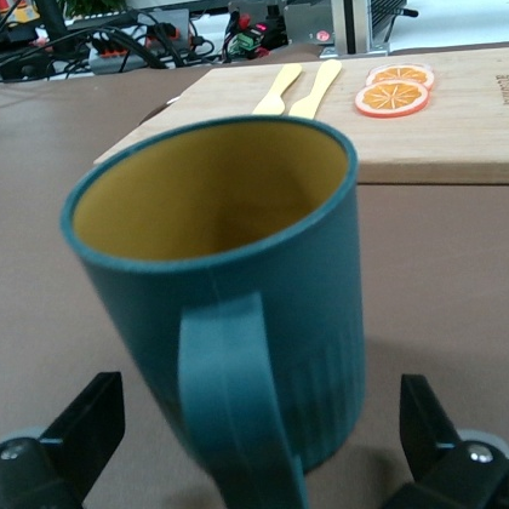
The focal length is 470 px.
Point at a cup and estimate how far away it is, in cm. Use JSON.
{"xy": [217, 279], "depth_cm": 9.9}
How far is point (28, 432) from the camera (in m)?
0.177
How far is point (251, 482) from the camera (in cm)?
10.0
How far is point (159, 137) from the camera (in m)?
0.160
